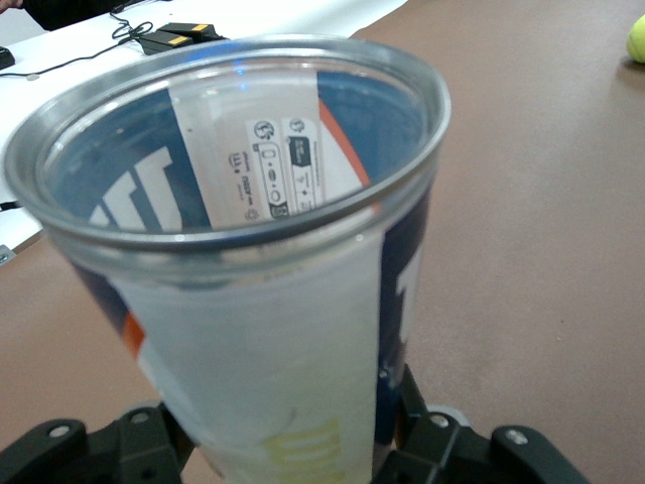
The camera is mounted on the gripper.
**Check which of point (554, 404) and point (500, 270) is farther from the camera.**
point (500, 270)

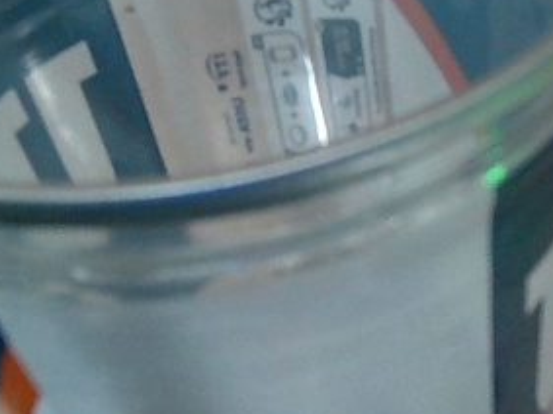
**Check which of point (487, 118) and point (12, 125) is farther from the camera.**
point (12, 125)

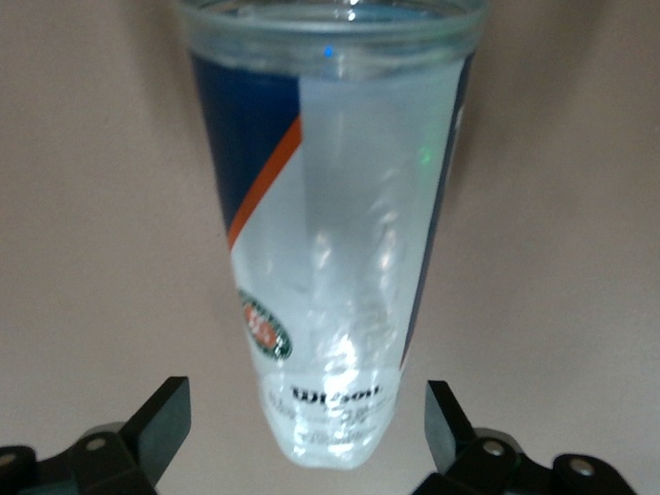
**Check which of point (232, 167) and point (497, 217) is farther from the camera.**
point (497, 217)

